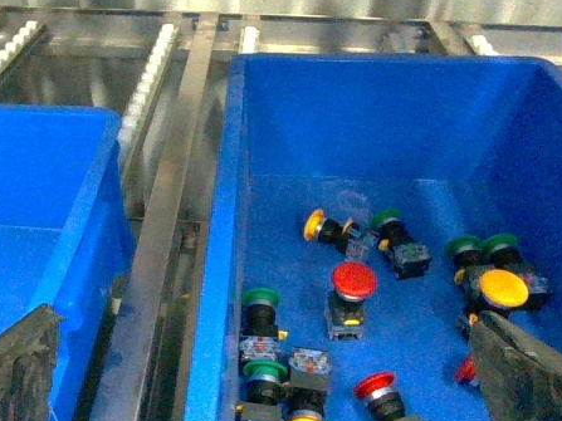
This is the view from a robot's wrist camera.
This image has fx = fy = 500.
Verify: width of the red button at pixel <353, 279> > 2.3 cm?
a) No
b) Yes
=> b
Pick the nearer of the bin at pixel <223, 282> and the yellow button at pixel <318, 226>.
a) the bin
b) the yellow button
=> a
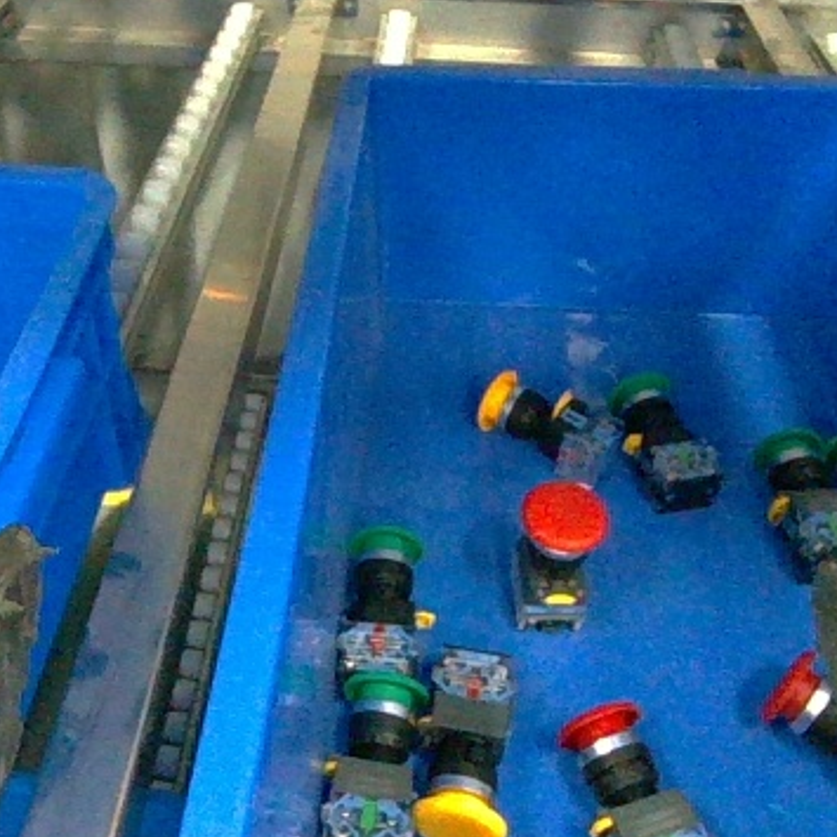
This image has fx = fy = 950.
Pick the nearer of the red button at pixel <562, 517> and the yellow button at pixel <460, 812>.
a) the yellow button
b) the red button
=> a
